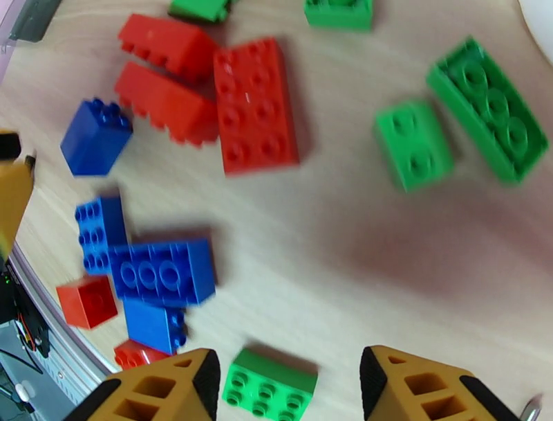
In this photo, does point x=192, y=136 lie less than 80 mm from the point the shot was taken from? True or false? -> false
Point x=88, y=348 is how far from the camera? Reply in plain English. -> Close to 205 mm.
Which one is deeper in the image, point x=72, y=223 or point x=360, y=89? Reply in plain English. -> My answer is point x=72, y=223.
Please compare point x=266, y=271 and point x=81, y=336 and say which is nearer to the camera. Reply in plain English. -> Point x=266, y=271 is nearer.
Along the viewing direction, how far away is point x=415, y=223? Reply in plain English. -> Maybe 128 mm.
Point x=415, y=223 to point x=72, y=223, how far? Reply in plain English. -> roughly 241 mm
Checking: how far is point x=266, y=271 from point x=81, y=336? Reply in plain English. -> Somewhere around 210 mm.
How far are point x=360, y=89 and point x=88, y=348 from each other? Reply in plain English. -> About 302 mm apart.
